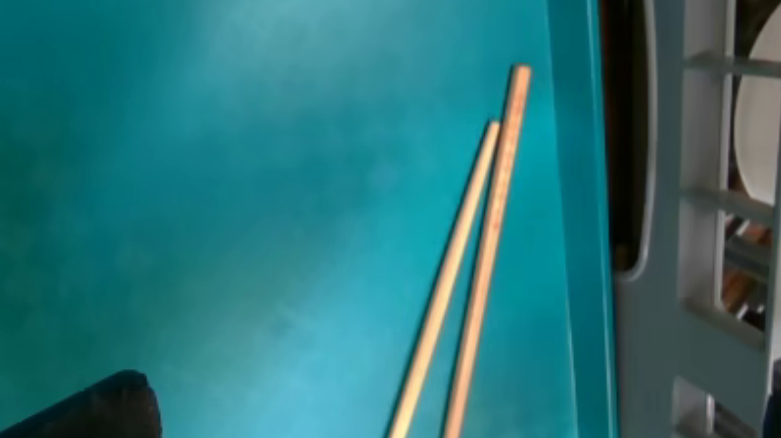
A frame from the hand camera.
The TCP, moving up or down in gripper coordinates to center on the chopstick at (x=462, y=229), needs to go 0.07 meters down.
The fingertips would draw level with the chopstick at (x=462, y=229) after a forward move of 0.17 meters.
